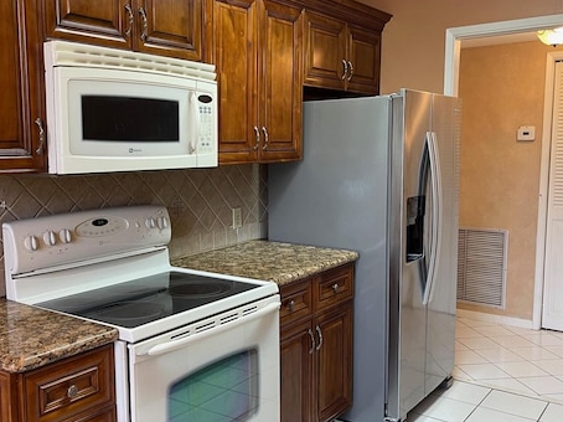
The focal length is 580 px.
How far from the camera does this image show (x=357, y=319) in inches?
121

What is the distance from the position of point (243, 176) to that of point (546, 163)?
271 centimetres

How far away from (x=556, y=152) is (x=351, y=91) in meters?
2.07

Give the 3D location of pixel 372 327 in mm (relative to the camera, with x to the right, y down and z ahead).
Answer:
(466, 596, 3032)

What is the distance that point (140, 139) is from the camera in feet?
6.81

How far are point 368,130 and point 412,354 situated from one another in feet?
3.90

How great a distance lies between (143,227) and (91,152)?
620 millimetres

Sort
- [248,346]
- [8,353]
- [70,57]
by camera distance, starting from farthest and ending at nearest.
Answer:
[248,346] → [70,57] → [8,353]

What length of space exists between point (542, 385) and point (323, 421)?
166 cm

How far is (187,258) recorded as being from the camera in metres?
2.87

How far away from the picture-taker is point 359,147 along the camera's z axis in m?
2.96

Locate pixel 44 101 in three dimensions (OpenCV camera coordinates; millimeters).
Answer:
(-758, -350, 1808)

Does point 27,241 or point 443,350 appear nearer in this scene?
point 27,241

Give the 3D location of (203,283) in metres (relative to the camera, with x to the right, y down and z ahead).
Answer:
(-0.32, 0.30, 2.36)

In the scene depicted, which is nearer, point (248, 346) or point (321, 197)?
point (248, 346)

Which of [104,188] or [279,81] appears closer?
[104,188]

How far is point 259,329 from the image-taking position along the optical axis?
7.43 ft

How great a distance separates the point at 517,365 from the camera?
4.04 m

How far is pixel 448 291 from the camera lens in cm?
346

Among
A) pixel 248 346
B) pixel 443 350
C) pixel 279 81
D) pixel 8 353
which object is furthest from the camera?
pixel 443 350

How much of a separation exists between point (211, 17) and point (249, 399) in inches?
61.6

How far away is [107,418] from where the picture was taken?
1721 millimetres

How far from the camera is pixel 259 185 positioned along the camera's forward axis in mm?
3359
